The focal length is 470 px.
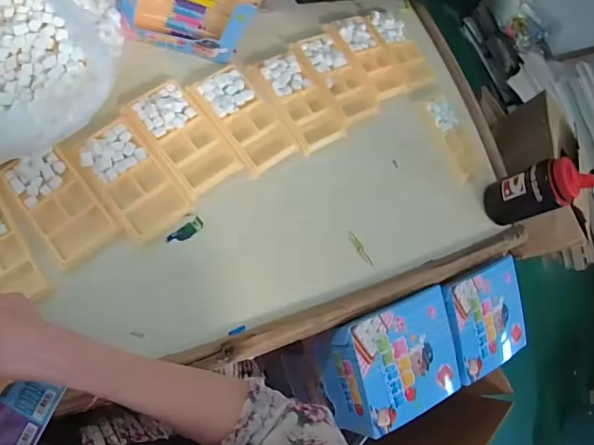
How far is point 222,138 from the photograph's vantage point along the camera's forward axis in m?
0.533

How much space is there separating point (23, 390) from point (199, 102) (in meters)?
0.379

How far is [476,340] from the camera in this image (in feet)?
2.074

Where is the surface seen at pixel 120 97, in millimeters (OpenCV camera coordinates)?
(-197, -152, 507)

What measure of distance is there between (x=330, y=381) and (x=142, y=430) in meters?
0.269

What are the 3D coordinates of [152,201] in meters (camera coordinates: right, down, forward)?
(-0.154, -0.024, 0.484)

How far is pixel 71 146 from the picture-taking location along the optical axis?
45.7 centimetres

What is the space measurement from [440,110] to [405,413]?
0.444m

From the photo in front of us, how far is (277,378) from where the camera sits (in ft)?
2.537

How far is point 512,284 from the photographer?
2.264 ft

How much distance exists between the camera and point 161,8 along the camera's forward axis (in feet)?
1.617

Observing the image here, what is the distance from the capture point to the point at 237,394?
1.141 feet

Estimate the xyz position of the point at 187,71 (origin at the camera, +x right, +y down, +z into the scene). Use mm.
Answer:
(-124, -190, 550)

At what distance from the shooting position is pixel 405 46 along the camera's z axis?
2.358ft

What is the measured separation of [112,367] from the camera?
319 mm

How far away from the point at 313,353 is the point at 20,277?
388mm

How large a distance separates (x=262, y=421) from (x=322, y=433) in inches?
1.98
